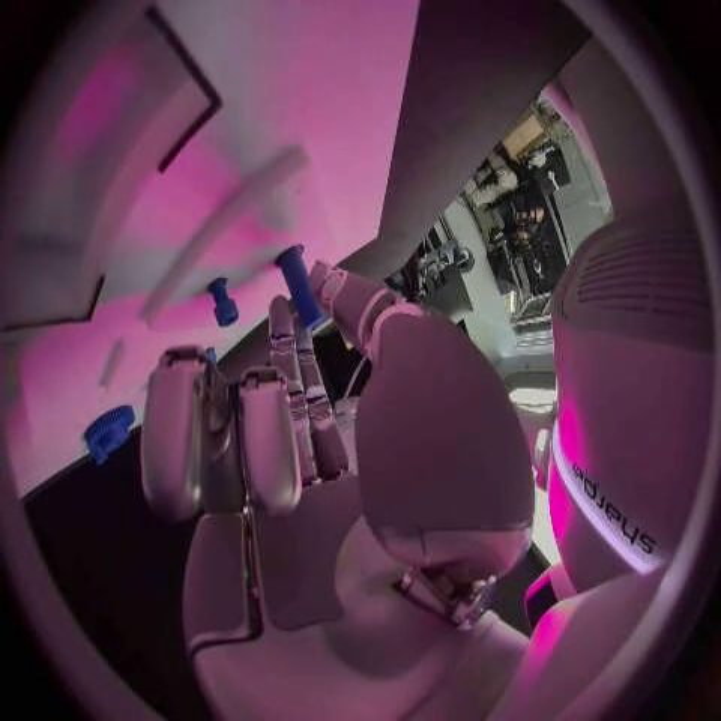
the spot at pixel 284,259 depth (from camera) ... 11.9 centimeters
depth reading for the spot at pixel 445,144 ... 11.3 centimeters
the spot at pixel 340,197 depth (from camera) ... 11.2 centimeters
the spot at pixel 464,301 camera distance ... 139.4 centimeters
